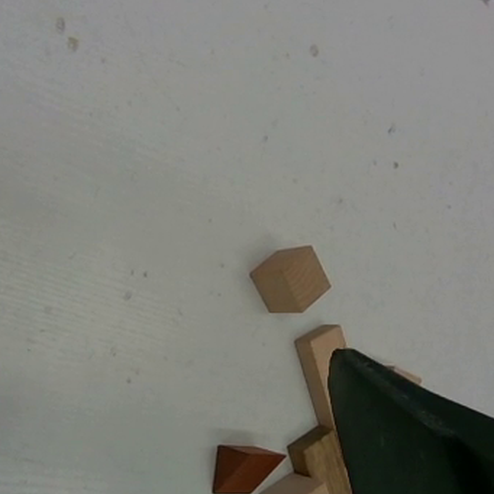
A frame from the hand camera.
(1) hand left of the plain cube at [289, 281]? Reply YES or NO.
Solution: YES
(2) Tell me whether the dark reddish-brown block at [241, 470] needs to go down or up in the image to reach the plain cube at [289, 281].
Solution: up
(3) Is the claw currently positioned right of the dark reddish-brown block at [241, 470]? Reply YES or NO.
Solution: NO
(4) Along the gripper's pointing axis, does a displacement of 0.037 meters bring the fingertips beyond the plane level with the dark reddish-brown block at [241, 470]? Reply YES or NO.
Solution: NO
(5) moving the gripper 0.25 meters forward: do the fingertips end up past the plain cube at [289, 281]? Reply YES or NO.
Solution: YES
